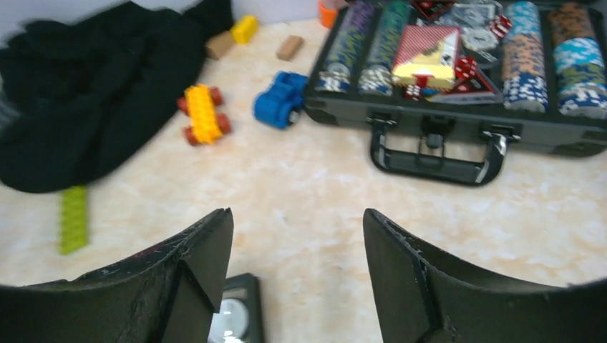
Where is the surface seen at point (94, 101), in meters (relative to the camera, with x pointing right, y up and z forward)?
(-0.323, 0.112, 0.473)

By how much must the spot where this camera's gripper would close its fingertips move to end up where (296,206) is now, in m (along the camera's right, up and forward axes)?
(-0.004, -0.018, 0.209)

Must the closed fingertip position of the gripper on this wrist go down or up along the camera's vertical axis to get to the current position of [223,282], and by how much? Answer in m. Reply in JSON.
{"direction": "down", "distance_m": 0.026}

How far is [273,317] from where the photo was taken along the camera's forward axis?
29.6 cm

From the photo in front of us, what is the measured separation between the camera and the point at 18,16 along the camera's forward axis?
60.2cm

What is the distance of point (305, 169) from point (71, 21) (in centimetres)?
58.7

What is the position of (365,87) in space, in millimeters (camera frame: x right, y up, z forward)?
(71, 100, 358)

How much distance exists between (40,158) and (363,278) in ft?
1.50

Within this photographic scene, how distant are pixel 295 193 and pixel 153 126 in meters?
0.25

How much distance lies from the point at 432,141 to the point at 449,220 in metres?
0.09

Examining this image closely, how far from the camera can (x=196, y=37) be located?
1.704ft

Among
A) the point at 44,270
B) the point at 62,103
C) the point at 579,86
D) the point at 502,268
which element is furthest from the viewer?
the point at 62,103

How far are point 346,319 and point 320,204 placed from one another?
124 mm

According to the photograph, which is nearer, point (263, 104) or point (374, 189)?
point (374, 189)

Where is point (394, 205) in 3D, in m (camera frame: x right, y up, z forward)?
(0.099, -0.035, 0.338)

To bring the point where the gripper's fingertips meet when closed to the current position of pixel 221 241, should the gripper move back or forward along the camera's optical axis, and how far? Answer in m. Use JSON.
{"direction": "back", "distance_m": 0.022}

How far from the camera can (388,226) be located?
0.12m

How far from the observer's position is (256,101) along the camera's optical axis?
16.54 inches

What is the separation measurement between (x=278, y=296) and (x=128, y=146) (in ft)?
1.01

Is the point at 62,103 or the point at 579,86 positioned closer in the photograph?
the point at 579,86

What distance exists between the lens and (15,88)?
1.836 feet

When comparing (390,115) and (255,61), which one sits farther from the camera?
(255,61)

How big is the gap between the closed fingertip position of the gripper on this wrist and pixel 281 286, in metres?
0.19

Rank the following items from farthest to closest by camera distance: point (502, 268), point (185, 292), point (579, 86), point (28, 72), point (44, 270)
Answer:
point (28, 72) > point (44, 270) > point (579, 86) > point (502, 268) > point (185, 292)

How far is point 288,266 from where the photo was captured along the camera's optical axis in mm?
322

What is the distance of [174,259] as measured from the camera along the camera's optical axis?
0.283 feet

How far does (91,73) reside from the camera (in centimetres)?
52.9
